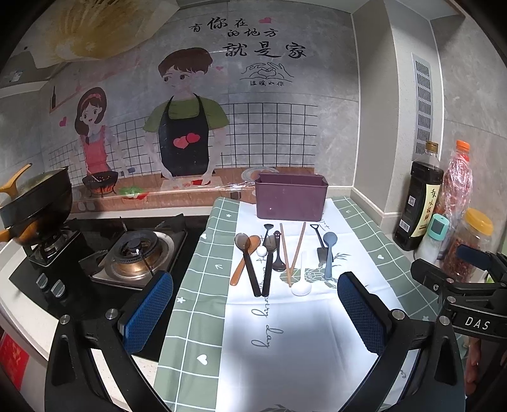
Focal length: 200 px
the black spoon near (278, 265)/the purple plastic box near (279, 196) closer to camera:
black spoon
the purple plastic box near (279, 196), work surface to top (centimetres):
10.2
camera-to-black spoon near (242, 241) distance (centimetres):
42.8
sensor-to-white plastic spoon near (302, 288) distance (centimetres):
31.3
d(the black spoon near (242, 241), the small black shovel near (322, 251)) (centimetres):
17.6
